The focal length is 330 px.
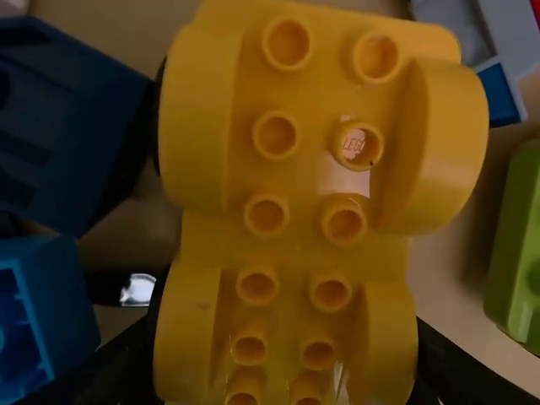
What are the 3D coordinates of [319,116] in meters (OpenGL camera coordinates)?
(0.008, 0.016, -0.061)

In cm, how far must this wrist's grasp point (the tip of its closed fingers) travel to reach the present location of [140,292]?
4.3

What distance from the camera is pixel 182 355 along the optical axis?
0.212ft

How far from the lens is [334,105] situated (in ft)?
0.198

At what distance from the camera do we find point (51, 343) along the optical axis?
0.223 feet

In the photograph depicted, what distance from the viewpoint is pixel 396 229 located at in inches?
2.55

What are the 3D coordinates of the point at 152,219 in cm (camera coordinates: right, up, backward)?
(-3.6, -0.4, -9.4)

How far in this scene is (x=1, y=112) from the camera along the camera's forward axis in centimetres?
5.6

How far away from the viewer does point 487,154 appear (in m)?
0.094

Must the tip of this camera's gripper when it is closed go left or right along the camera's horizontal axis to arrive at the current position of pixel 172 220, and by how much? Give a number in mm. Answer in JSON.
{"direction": "left", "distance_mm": 31}

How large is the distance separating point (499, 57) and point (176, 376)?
99mm

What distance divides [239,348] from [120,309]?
4.8cm

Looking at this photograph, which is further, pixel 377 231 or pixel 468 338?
pixel 468 338

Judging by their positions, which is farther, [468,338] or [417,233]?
[468,338]

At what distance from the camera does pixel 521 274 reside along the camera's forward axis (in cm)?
7.8

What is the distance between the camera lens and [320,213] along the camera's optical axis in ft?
0.217

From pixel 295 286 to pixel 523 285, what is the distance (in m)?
0.055

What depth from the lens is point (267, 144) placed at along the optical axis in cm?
6.1

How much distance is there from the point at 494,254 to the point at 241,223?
0.226 feet

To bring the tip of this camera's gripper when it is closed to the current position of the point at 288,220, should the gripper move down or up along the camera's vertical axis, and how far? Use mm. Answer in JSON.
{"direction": "up", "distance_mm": 32}

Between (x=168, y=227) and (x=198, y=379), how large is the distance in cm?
4.4

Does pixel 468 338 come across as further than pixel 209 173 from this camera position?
Yes

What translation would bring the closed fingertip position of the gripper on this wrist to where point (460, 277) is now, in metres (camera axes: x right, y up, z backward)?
(0.057, 0.012, -0.008)

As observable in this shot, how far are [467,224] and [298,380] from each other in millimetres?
67

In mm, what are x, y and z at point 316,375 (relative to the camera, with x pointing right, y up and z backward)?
(9, -40, -77)
